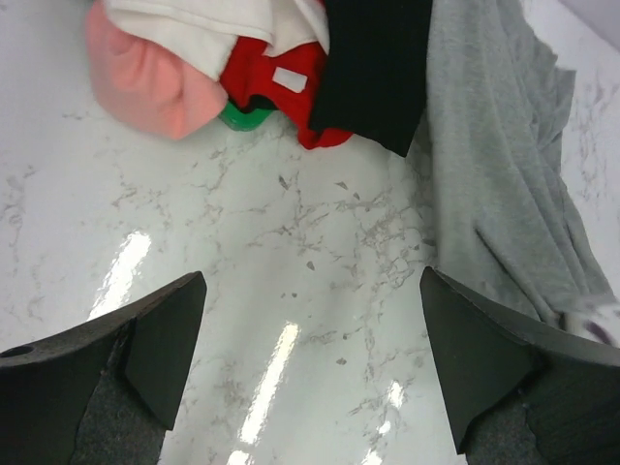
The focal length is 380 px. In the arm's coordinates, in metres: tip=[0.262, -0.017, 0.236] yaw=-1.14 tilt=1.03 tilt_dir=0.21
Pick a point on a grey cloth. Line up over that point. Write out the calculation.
Grey cloth: pixel (513, 239)
Going straight down, the gripper lands at: (234, 279)
Error right in the picture ~ 0.344 m
Error up in the picture ~ 0.047 m
Picture right, in the arm's axes = (cos(yaw), sin(yaw)) = (cos(-1.14), sin(-1.14)) = (0.418, -0.909)
Picture up, in the arm's axes = (-sin(yaw), cos(yaw)) = (0.909, 0.418)
Move = error right * picture right + error up * picture up = 0.344 * (0.418, -0.909) + 0.047 * (0.909, 0.418) = (0.187, -0.293) m
New position = tip + move = (0.262, -0.017) + (0.187, -0.293) = (0.449, -0.310) m
Distance to move = sqrt(0.187**2 + (-0.293)**2) = 0.348 m
Lined up before moving (within 0.02 m)? 0.348 >= 0.02, so no
